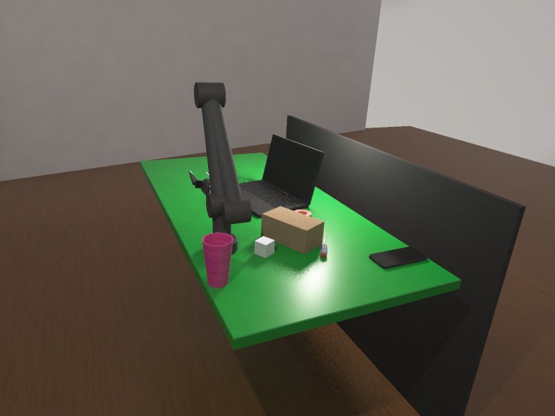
Point (234, 238) lies at roughly 1.127 m from the camera.
The cup at pixel (217, 258) lies at roughly 0.921 m from the camera.
The phone at pixel (397, 257) lies at roughly 1.124 m from the camera.
The laptop at pixel (284, 177) lies at roughly 1.565 m from the camera.
The block at pixel (264, 247) lies at roughly 1.093 m from the camera.
Point (267, 243) lies at roughly 1.100 m from the camera.
Point (274, 199) has a depth from the camera of 1.479 m.
